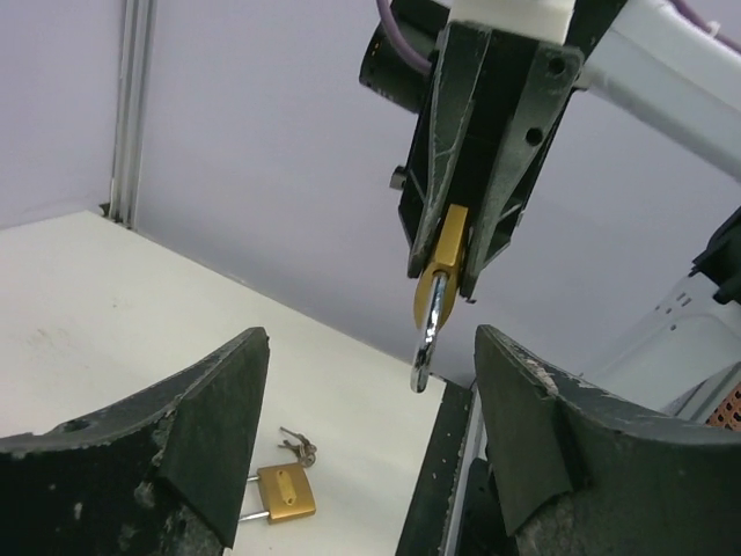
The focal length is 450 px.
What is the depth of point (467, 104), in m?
0.21
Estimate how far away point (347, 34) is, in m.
0.64
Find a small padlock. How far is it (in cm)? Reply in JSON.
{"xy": [284, 485], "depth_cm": 43.8}
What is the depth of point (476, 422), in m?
0.64
